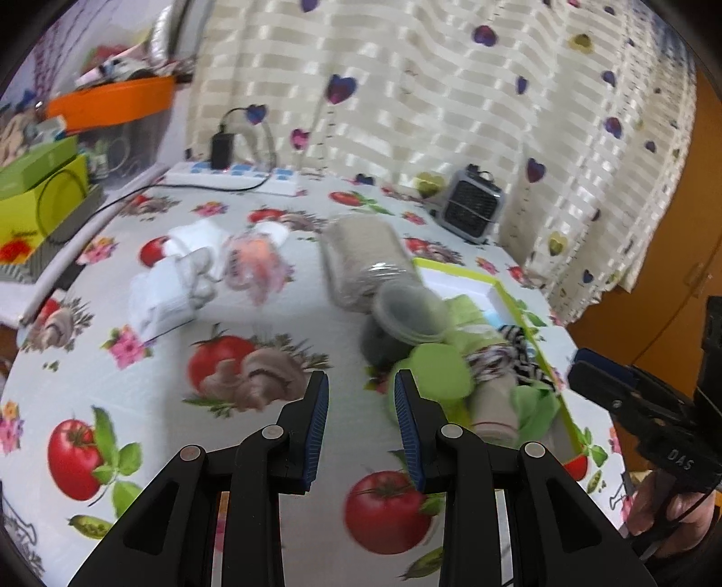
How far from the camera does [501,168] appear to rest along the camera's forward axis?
1.878 feet

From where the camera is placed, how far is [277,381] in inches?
8.24

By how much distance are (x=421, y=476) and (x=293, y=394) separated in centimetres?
15.8

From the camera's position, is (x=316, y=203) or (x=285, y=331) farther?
(x=316, y=203)

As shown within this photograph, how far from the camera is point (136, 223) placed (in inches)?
11.30

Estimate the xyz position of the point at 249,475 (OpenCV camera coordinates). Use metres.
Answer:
(-0.029, 0.044, 0.059)

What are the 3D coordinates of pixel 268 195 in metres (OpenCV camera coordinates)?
(-0.159, -0.193, 0.436)

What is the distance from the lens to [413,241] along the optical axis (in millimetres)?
456

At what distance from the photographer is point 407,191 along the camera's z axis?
619 mm

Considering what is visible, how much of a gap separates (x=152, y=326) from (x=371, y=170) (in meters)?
0.541

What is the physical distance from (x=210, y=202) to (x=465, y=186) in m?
0.462

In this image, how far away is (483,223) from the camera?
1.652 feet

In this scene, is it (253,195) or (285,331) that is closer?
(285,331)

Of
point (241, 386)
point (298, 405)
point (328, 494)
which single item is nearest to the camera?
point (298, 405)

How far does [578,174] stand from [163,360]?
2.660 ft

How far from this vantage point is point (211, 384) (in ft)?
0.617

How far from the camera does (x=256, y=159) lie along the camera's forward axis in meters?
0.511

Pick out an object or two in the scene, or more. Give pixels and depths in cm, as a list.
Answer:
- tomato-print tablecloth [136,353]: 17.7 cm
- round green lid [440,370]: 18.8 cm
